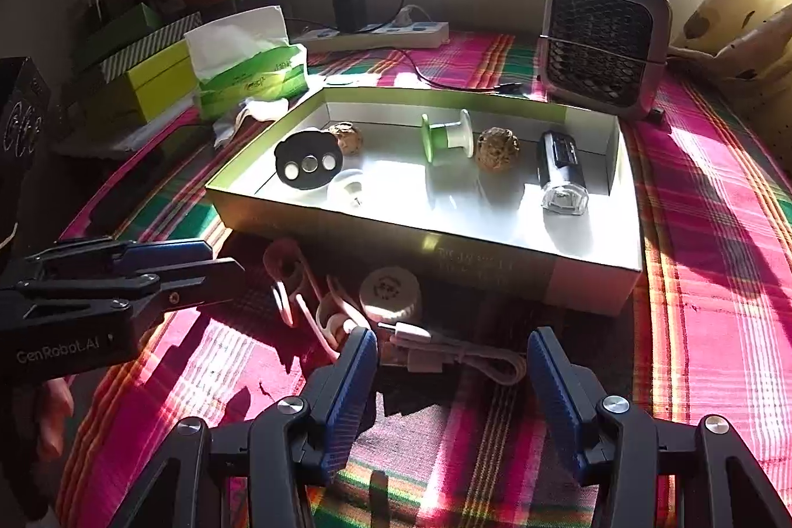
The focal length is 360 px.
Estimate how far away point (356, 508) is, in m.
0.104
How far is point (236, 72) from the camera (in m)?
0.329
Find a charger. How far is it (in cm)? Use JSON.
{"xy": [349, 10], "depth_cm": 45.2}
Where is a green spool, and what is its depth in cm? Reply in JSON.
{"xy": [446, 136], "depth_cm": 22.7}
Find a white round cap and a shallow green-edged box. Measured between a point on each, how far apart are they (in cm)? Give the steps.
White round cap: at (391, 291), depth ≈ 15.3 cm
Shallow green-edged box: at (569, 282), depth ≈ 14.6 cm
Offset in the image plane ≈ 7.6 cm
Depth offset = 15.3 − 14.6 = 0.7 cm
Distance = √(offset in the image plane² + depth offset²) = √(7.6² + 0.7²) = 7.6 cm
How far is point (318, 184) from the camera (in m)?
0.225
